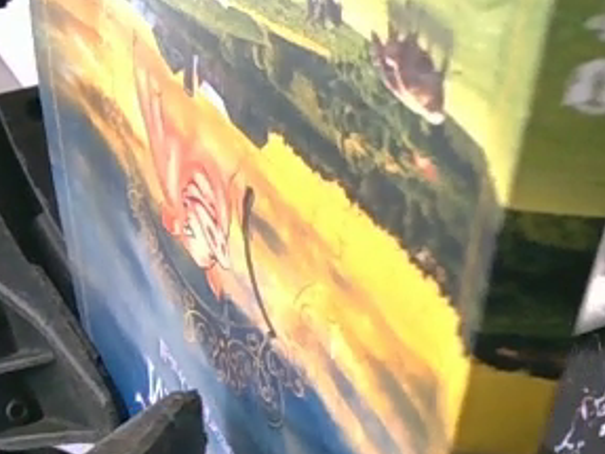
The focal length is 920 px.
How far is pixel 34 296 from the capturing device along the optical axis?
0.246 m

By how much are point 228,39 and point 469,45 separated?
0.048 metres

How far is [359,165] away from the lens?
85mm

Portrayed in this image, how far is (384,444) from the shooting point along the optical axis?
9.0cm

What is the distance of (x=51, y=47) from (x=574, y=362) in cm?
55.2

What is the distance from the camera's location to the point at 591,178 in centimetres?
6.5

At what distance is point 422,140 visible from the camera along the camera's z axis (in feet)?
0.243

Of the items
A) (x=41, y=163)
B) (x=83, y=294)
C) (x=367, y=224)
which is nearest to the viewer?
(x=367, y=224)

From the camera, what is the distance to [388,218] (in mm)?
81

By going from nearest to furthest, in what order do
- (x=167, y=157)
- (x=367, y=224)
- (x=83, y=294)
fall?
(x=367, y=224) < (x=167, y=157) < (x=83, y=294)

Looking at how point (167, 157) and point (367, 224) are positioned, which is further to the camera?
point (167, 157)

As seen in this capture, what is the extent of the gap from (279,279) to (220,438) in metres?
0.047

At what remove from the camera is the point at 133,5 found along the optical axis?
0.144 m

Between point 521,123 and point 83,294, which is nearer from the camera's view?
point 521,123

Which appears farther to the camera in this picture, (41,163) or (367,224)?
(41,163)

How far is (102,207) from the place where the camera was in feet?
0.635

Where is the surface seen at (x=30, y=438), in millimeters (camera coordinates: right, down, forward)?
(-78, 61, 264)

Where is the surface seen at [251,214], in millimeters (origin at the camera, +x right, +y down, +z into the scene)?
(-6, -1, 113)

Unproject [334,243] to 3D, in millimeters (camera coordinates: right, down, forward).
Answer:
(3, 2, 93)

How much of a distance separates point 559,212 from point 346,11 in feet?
0.092

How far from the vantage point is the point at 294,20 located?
9.2 centimetres

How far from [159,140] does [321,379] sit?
2.26 inches
